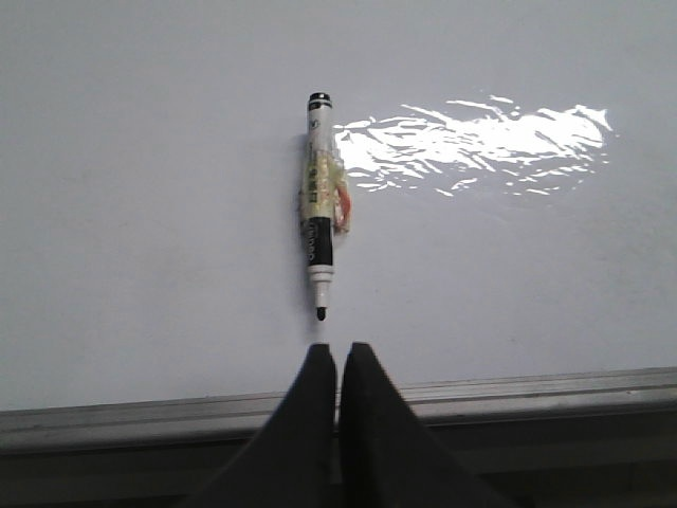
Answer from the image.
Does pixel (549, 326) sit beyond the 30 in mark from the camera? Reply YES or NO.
NO.

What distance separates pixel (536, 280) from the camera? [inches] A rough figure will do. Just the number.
12

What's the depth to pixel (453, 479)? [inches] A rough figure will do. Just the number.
3

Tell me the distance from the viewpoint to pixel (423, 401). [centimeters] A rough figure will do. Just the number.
28

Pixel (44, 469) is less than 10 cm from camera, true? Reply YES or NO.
NO.

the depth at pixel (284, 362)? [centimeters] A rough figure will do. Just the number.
29

